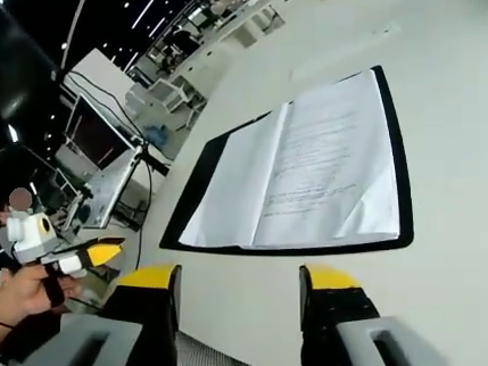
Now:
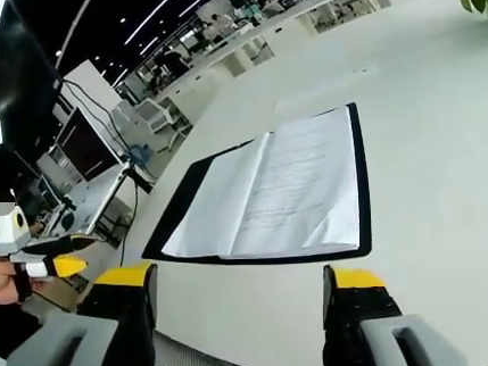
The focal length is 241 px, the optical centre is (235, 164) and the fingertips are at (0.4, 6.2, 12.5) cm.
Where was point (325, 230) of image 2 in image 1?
[360, 217]
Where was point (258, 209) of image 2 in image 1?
[281, 192]
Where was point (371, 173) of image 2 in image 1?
[407, 146]
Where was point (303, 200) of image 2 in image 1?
[332, 180]
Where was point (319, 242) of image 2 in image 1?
[354, 231]
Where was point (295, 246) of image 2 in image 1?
[326, 235]
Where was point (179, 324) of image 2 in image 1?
[199, 322]
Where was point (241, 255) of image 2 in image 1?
[265, 245]
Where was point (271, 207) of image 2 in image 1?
[296, 189]
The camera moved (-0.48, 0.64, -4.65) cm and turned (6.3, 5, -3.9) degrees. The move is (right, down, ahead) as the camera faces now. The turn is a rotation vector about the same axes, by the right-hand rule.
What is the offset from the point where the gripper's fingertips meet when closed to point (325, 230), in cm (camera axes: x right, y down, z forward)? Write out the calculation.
Match in image 1: (360, 217)
Lens distortion: noticeable, but triangulation still works here
With the camera's turn undone = (360, 217) rotated by (-6.3, -5, 3.9) degrees = (333, 251)
Disparity in y = 251 - 230 = 21 px
Pixels from centre = 251 - 164 = 87 px
Depth = (focal length * move down - pixels from centre * move ahead) / disparity = (241 * 0.64 - 87 * (-4.65)) / 21 = (154.24 - (-404.55)) / 21 = 558.79 / 21 = 26.6 cm
Right of the camera ~ 10.7 cm
Down from the camera ~ 8.0 cm
Offset = (right, down, depth) - fingertips = (10.7, 8.0, 26.6) - (0.4, 6.2, 12.5) = (10.3, 1.8, 14.1) cm
Between the fingers? no
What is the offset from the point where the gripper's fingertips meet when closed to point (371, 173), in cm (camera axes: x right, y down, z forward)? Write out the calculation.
Match in image 1: (407, 146)
Lens distortion: too large to triangulate
Depth ~ 29.4 cm
Right of the camera ~ 18.7 cm
Down from the camera ~ 1.2 cm
Offset = (right, down, depth) - fingertips = (18.7, 1.2, 29.4) - (0.4, 6.2, 12.5) = (18.3, -5.0, 16.9) cm
Between the fingers? no
